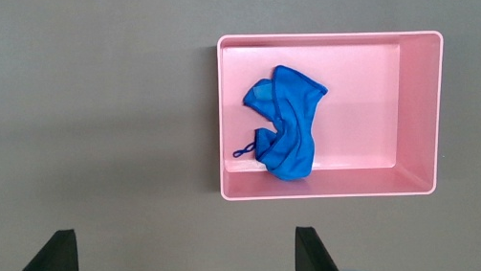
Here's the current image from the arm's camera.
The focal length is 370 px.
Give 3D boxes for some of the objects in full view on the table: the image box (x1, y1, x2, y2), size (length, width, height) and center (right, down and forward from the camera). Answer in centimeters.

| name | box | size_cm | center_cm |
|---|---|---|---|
| pink plastic bin | [217, 32, 443, 200] | [32.3, 24.6, 8.3] | [13.0, -3.6, 60.1] |

